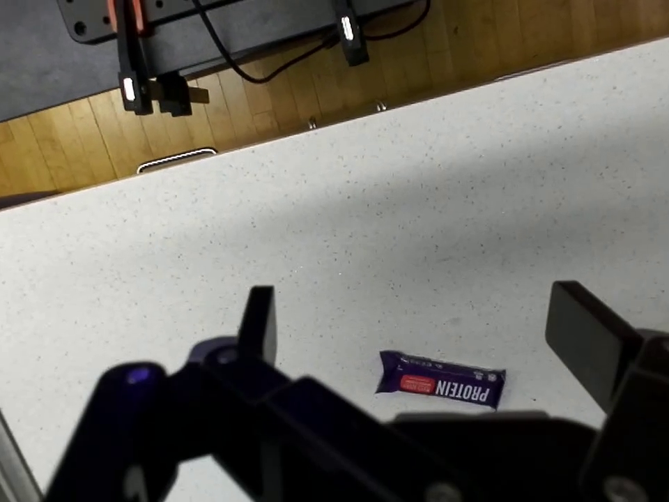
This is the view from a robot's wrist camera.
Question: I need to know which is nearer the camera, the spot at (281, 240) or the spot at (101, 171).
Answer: The spot at (281, 240)

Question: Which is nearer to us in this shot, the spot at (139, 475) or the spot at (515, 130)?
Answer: The spot at (139, 475)

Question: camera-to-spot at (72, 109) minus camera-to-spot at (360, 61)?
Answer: About 83.9 cm

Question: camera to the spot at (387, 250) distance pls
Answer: About 52.7 cm

